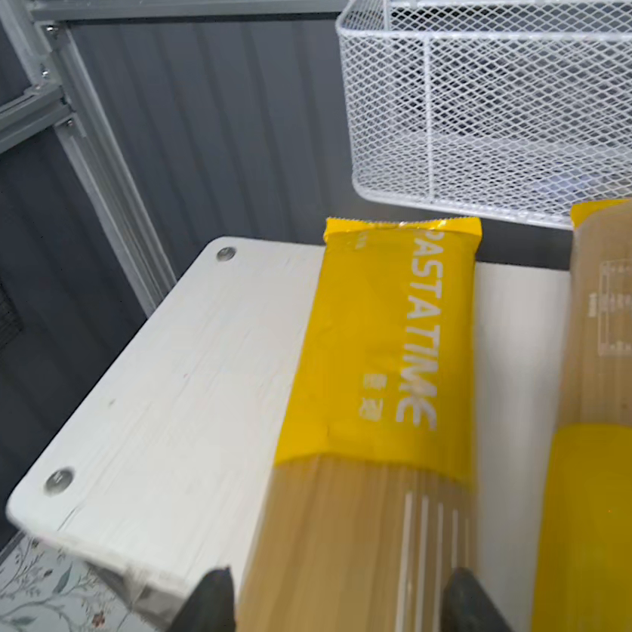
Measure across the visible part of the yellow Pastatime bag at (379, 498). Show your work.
Physical size ≈ 7.4 cm
Edge pixels: (270, 485), (473, 511)
Size in the image = √((473 - 270)² + (511 - 485)²) = 205 px
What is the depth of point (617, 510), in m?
0.162
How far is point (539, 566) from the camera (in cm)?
16.9
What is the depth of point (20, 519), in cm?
22.3
